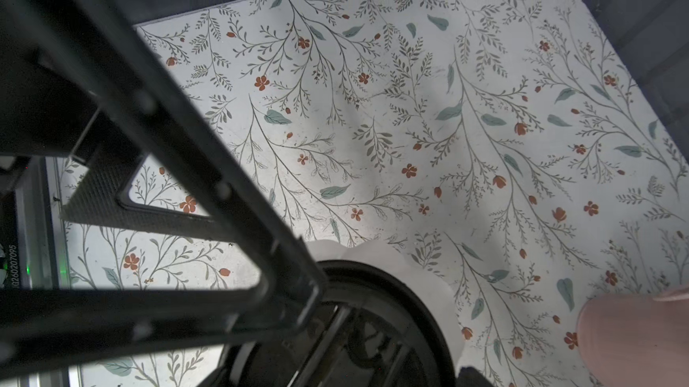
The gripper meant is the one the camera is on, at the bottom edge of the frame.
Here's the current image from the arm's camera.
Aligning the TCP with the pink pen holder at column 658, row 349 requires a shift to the right.
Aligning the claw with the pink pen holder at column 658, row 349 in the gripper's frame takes 0.243m to the right and 0.083m down.
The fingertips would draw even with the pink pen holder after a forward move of 0.088m.
